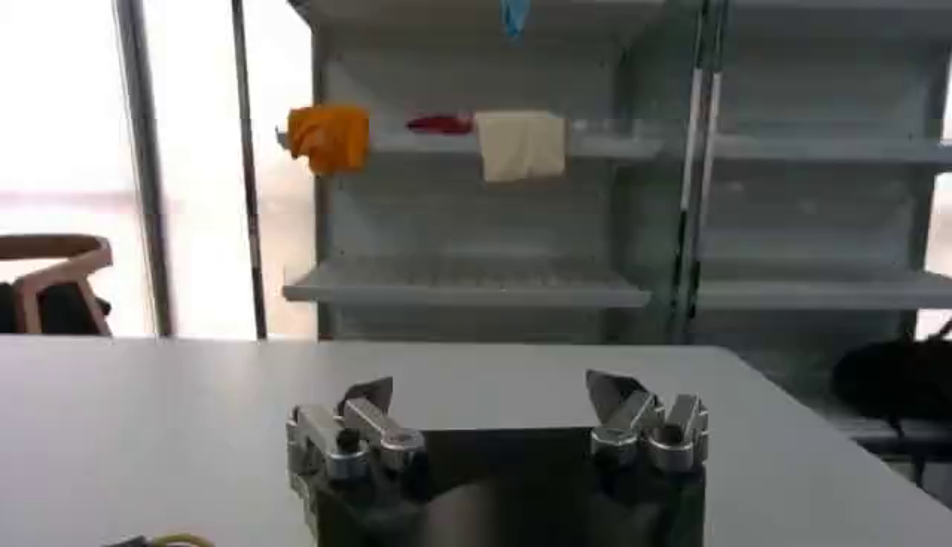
Operator: Let me know whether the fabric @ [521, 136] exceeds 0.4 m in width. Write 1 for yes and 0 for no.
Robot: 0
Operator: How far from the camera would you say the fabric @ [521, 136] is?
Robot: Around 1.14 m.
